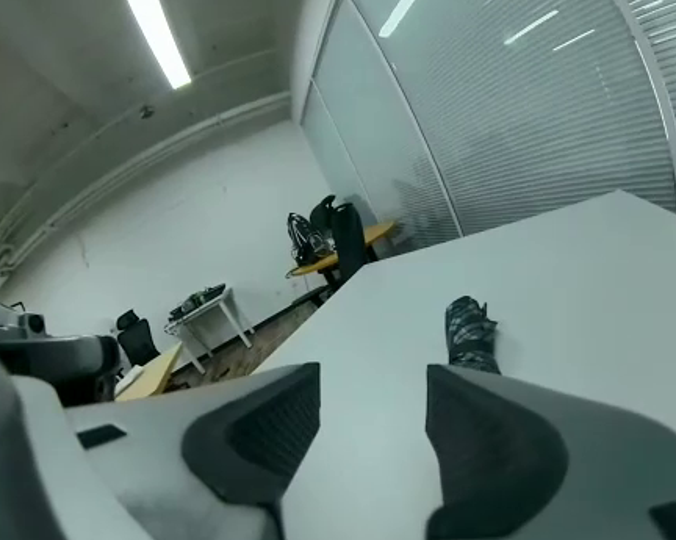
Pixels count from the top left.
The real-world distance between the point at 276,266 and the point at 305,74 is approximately 2204mm.
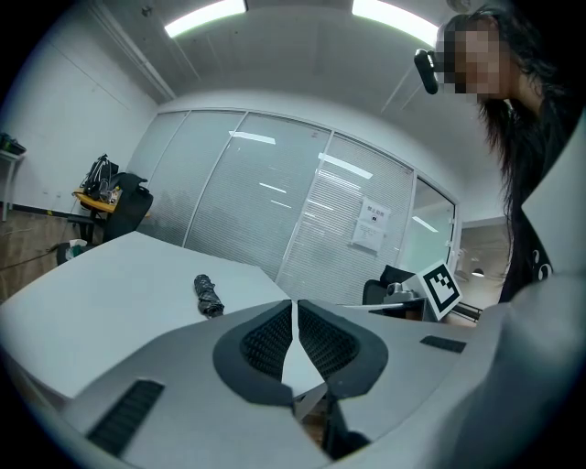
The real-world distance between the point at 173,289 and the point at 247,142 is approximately 1514mm.
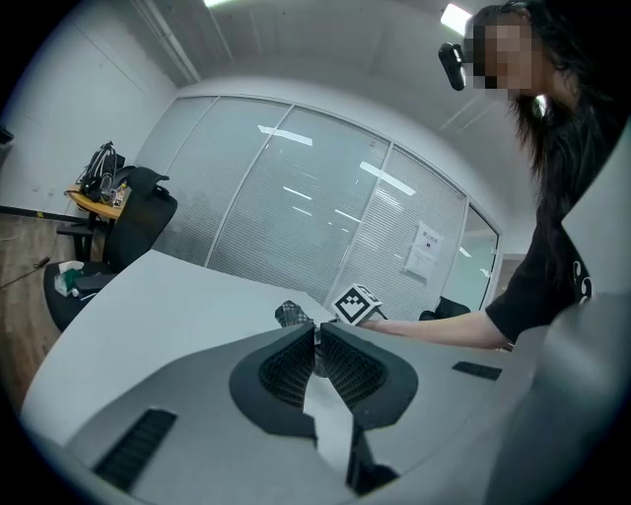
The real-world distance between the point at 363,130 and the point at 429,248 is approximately 1290mm.
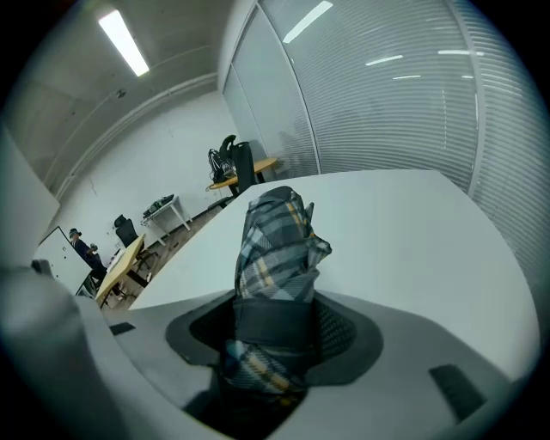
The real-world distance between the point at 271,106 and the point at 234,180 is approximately 884mm.
